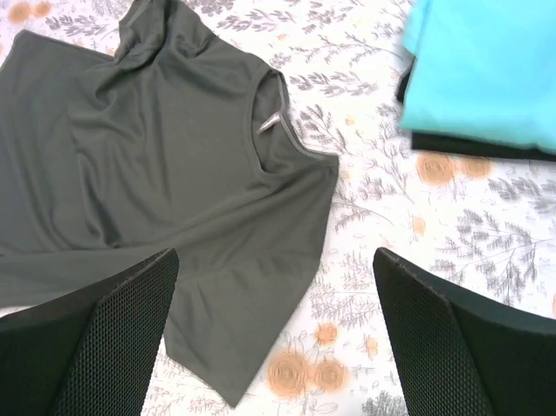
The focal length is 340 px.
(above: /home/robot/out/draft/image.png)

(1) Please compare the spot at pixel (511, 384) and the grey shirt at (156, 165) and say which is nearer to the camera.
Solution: the spot at pixel (511, 384)
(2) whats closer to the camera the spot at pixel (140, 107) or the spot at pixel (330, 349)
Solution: the spot at pixel (330, 349)
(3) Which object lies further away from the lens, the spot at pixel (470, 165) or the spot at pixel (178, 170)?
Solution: the spot at pixel (178, 170)
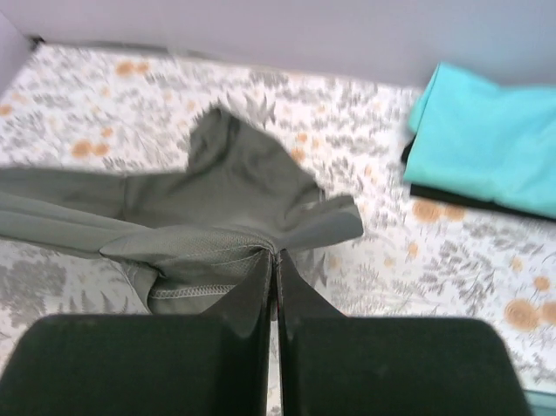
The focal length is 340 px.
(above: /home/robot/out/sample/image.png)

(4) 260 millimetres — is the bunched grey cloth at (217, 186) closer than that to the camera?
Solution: no
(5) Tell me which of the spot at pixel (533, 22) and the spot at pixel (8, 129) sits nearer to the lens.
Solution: the spot at pixel (533, 22)
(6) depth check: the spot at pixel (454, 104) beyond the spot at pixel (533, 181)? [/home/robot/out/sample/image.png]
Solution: yes
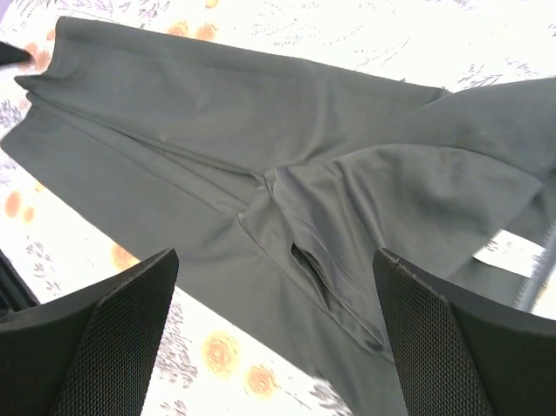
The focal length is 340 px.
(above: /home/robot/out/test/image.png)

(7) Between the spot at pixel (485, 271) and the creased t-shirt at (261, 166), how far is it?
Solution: about 184 millimetres
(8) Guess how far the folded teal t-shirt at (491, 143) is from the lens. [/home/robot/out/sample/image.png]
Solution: about 493 millimetres
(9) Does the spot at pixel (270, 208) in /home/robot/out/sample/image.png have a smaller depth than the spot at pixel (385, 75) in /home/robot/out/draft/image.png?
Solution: no
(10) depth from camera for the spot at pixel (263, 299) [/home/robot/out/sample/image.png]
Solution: about 90 millimetres
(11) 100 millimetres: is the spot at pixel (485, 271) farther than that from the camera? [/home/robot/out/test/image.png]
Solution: yes
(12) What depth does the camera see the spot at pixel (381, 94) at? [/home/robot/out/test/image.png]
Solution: about 264 millimetres
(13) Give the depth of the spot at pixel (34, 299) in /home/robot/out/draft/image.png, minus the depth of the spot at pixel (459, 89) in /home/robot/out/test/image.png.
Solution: 160 millimetres
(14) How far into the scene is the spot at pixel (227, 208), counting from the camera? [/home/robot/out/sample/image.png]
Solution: about 499 millimetres
